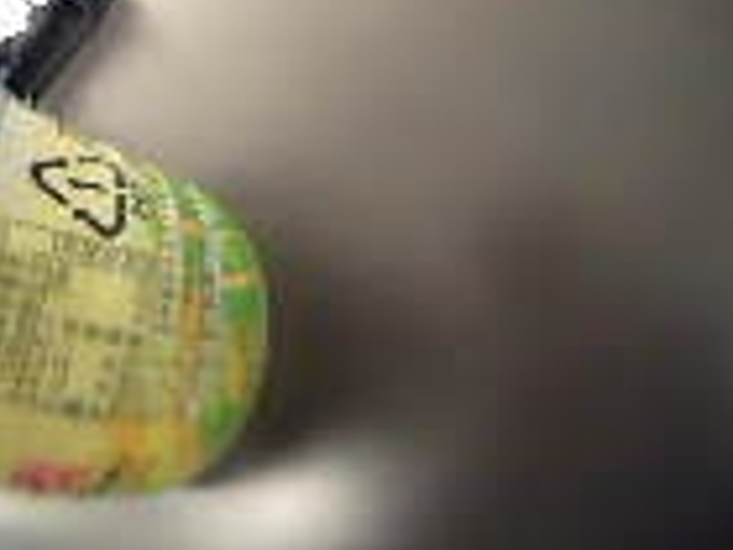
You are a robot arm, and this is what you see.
* **the surface at 248,264 camera range:** 72 mm
* **the surface at 243,337 depth (from camera):** 68 mm
* **the surface at 248,280 camera distance:** 71 mm
